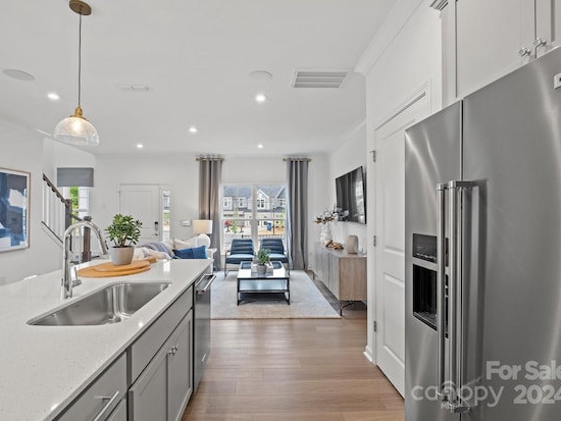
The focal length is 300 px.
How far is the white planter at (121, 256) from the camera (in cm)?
209.2
